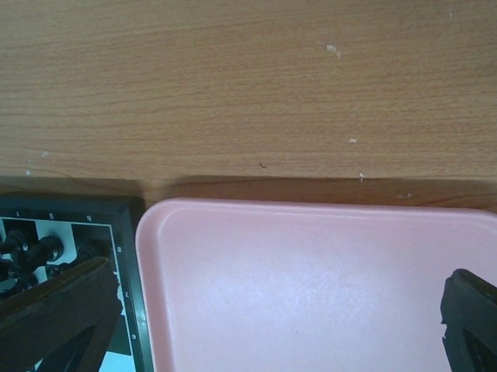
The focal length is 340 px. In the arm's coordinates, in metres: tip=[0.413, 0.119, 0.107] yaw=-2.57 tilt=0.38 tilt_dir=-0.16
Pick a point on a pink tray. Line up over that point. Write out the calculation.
Pink tray: pixel (258, 287)
Going straight down, the gripper lands at: (333, 193)
Gap right in the image ~ -0.043 m
Gap up in the image ~ -0.064 m
Image right, in the arm's axes = (cos(yaw), sin(yaw)) = (cos(-2.57), sin(-2.57)) = (-0.841, -0.541)
Image up, in the arm's axes = (-sin(yaw), cos(yaw)) = (0.541, -0.841)
Move = gap right * image right + gap up * image up = -0.043 * (-0.841, -0.541) + (-0.064) * (0.541, -0.841) = (0.002, 0.077) m
Target = tip + move = (0.413, 0.119) + (0.002, 0.077) = (0.415, 0.196) m
Distance to move = sqrt(0.002**2 + 0.077**2) = 0.077 m
Lined up already (within 0.02 m)? 0.077 >= 0.02, so no
